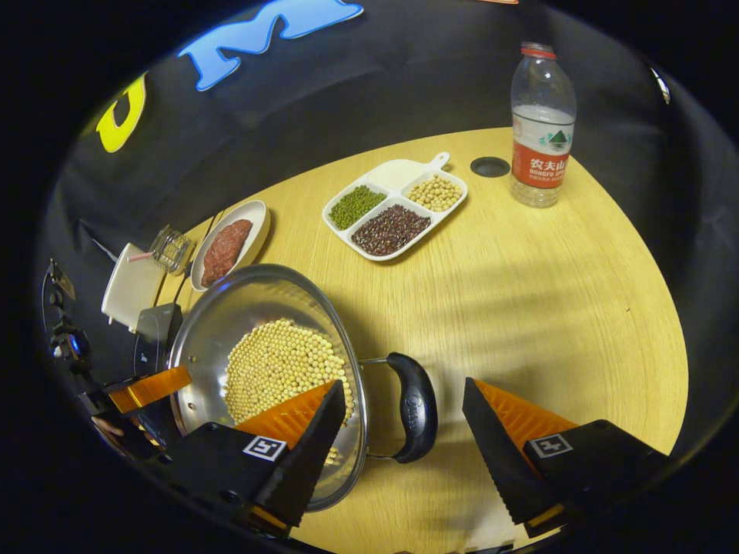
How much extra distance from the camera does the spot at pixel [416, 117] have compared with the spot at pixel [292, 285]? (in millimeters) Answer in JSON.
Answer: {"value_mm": 152}
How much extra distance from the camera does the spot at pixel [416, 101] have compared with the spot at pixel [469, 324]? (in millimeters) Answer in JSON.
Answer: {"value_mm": 142}
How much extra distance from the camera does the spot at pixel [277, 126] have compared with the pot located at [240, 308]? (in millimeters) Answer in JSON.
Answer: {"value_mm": 113}
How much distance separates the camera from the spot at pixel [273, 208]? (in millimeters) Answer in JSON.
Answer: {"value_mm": 442}
